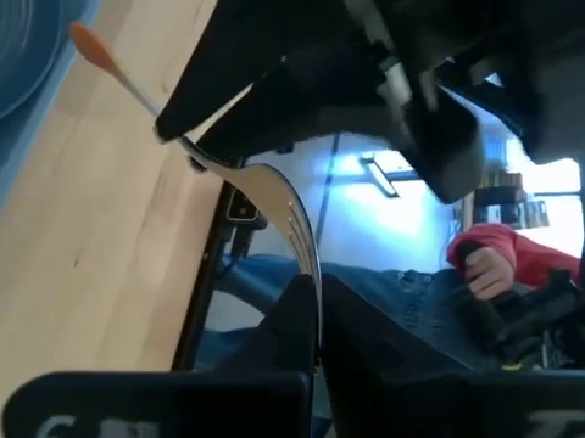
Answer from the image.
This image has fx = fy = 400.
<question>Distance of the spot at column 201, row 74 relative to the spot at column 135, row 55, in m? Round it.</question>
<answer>0.29</answer>
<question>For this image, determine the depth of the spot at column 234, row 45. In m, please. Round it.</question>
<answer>0.13</answer>
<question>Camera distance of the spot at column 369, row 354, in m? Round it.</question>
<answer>0.06</answer>
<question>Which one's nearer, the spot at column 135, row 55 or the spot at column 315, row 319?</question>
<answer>spot at column 315, row 319</answer>
